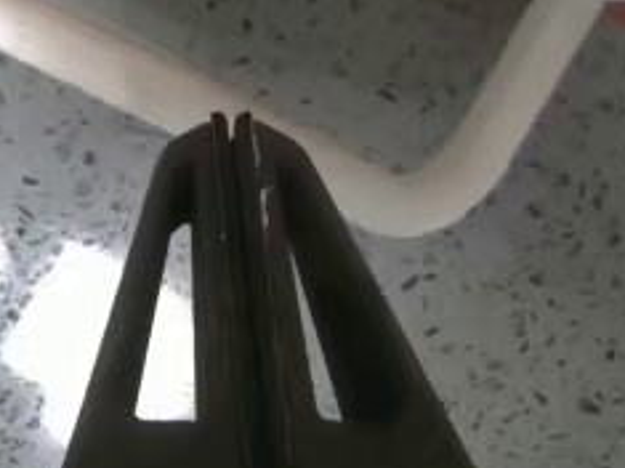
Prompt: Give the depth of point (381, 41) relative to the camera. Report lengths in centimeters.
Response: Somewhere near 18.3 centimeters.

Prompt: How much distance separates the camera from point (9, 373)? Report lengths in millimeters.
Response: That's 194 millimeters.

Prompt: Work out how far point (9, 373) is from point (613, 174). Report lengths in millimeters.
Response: Roughly 140 millimeters in a straight line.

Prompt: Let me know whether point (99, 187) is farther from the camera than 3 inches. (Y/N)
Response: Y

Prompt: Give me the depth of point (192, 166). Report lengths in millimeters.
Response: That's 108 millimeters.

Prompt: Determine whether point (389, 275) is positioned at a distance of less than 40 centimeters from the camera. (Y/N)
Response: Y

